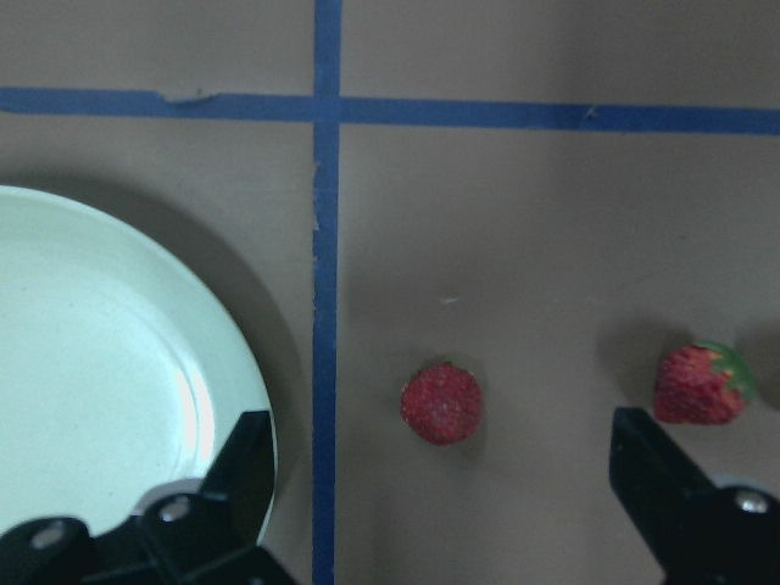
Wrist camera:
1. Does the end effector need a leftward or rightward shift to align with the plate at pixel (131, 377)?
left
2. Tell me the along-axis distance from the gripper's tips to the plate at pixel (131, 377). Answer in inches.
roughly 2.6 in
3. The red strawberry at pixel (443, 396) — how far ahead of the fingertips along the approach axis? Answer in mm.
roughly 49 mm
